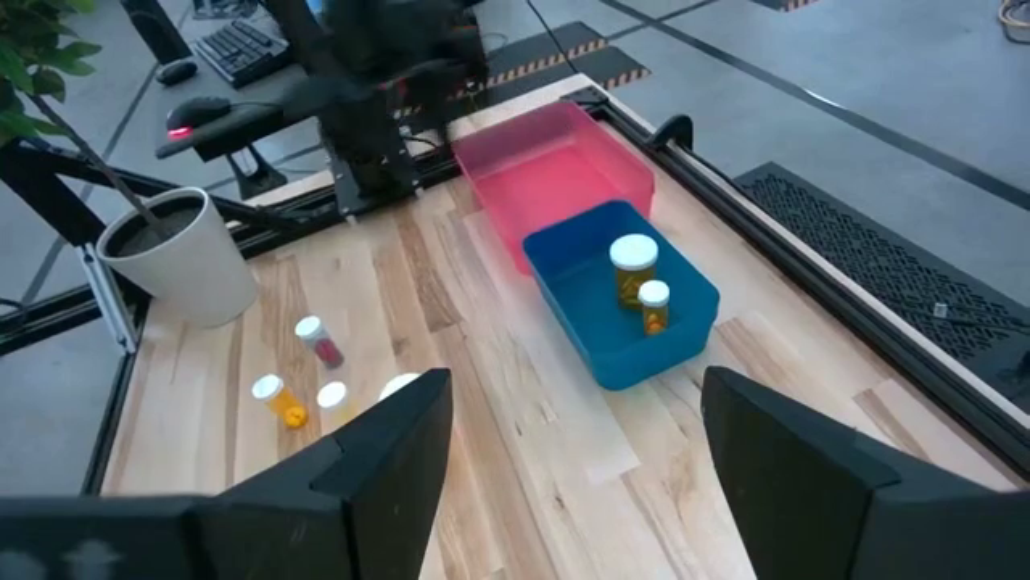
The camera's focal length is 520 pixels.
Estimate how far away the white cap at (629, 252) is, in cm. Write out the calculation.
Physical span ≈ 4.4 cm
Edges: (610, 252), (657, 252)
Span in the image = 657 - 610 = 47 px
Depth = focal length × physical span / span in the image = 520 × 4.4 / 47 = 48.7 cm
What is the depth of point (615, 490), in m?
0.418
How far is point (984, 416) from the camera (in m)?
0.384
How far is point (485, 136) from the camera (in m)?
0.796
